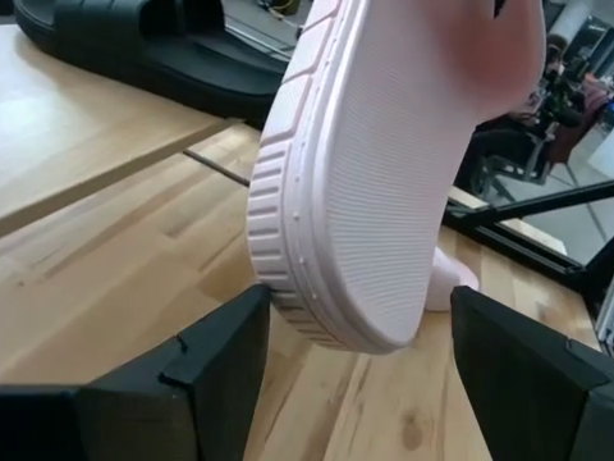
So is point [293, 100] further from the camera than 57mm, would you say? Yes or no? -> yes
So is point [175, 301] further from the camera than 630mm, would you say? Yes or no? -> no
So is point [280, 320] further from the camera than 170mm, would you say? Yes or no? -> yes
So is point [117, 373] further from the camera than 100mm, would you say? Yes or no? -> no
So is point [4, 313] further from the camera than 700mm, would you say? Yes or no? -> no
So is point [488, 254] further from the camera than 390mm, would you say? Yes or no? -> yes
